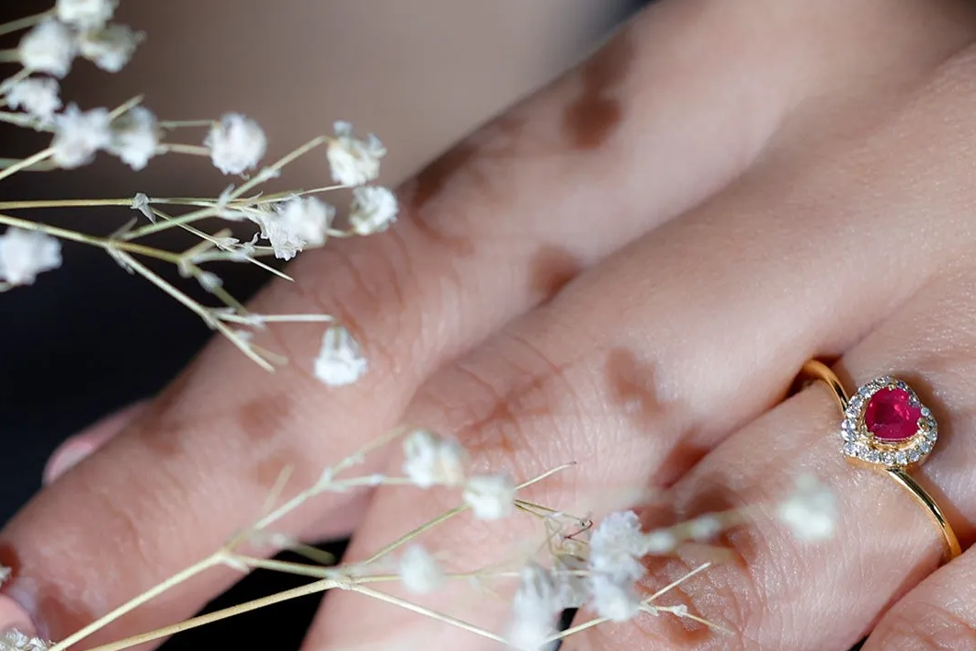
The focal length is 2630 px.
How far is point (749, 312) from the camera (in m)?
0.219
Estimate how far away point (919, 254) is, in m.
0.220
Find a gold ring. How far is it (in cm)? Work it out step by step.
Location: (888, 435)
Endpoints: (816, 359), (959, 551)
Size in the image = √((959 − 816)² + (551 − 359)²) = 239 px
Actual size ≈ 1.9 cm
Distance from the camera = focal length × actual size / size in the image = 2630 × 1.9 / 239 = 20.9 cm
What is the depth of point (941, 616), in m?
0.203
